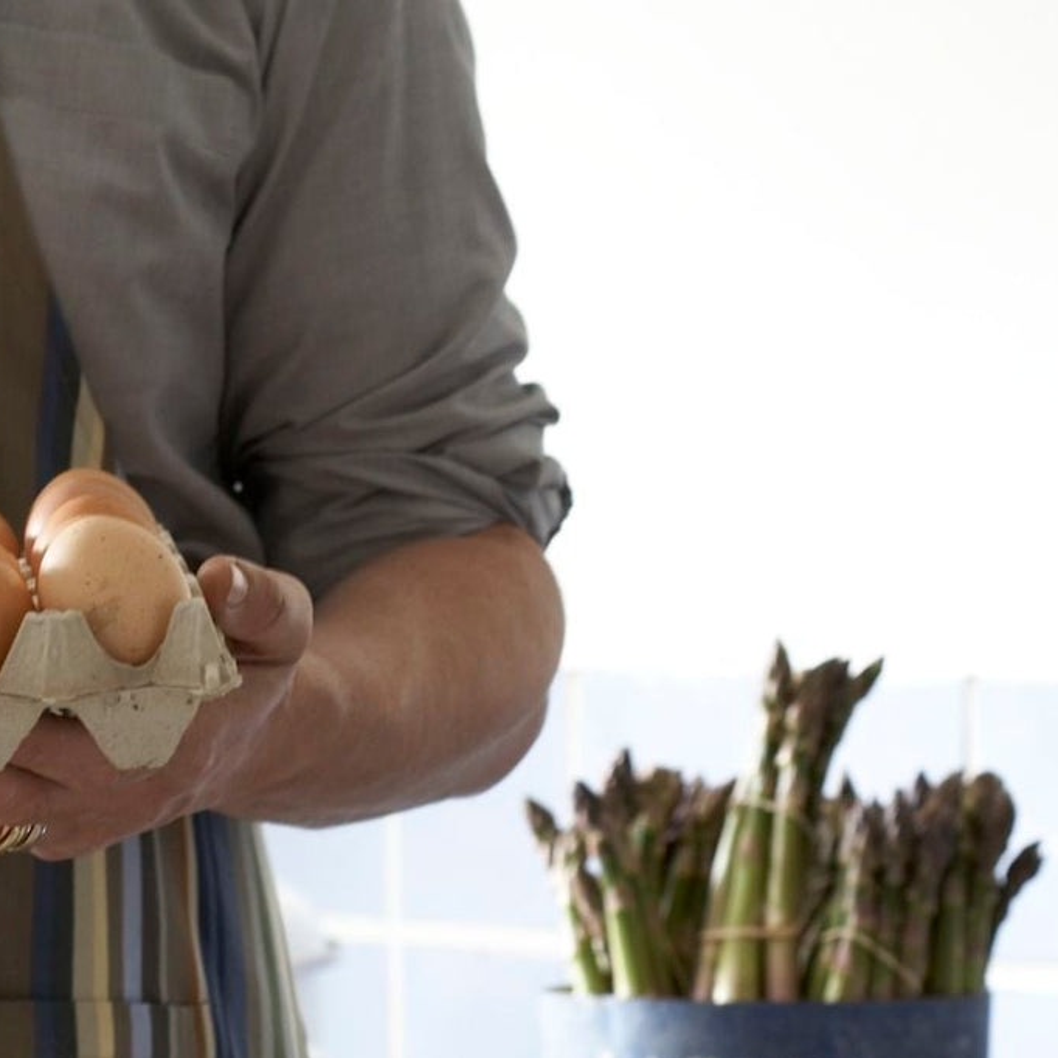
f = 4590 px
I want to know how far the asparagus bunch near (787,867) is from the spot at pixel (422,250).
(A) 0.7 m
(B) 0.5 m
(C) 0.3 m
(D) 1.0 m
(B)

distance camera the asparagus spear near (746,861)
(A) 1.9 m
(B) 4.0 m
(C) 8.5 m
(A)

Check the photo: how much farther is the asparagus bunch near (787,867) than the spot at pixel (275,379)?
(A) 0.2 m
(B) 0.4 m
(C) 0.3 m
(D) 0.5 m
(B)

